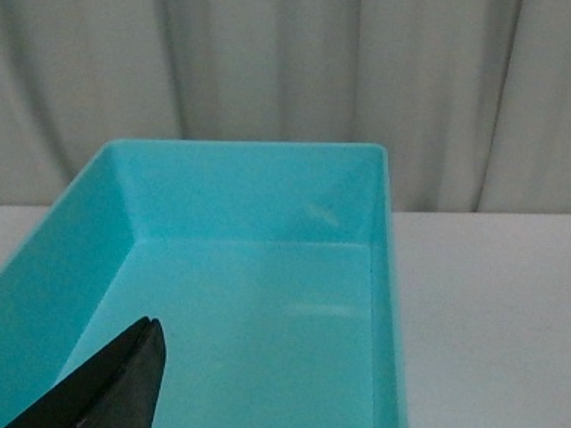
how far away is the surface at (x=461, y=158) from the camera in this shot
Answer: About 557 mm.
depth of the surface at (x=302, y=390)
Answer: About 411 mm.
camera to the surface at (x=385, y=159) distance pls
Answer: About 471 mm.
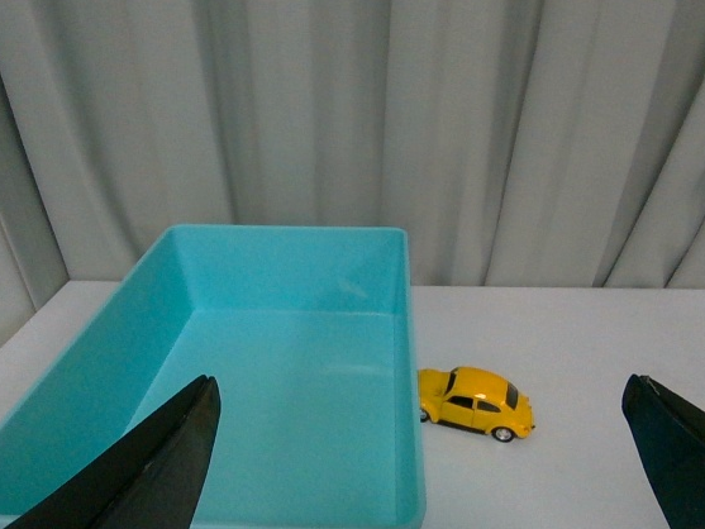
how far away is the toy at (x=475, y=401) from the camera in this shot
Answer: About 394 mm.
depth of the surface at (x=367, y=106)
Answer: About 498 mm.
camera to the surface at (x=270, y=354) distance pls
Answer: About 495 mm.
